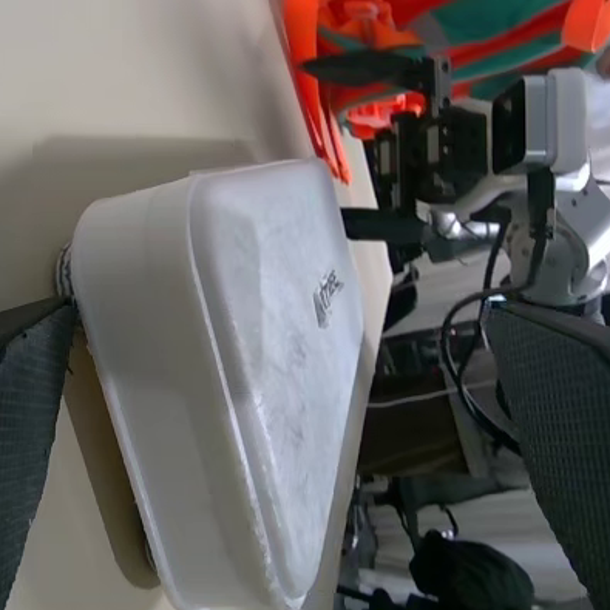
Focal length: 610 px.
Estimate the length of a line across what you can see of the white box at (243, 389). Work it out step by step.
Physical size ≈ 7.5 cm
Endpoints: (187, 178), (301, 604)
Size in pixels = √((301 − 187)² + (604 − 178)²) = 441 px
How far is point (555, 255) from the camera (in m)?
0.39
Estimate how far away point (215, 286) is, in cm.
9.3
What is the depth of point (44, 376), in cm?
8.2
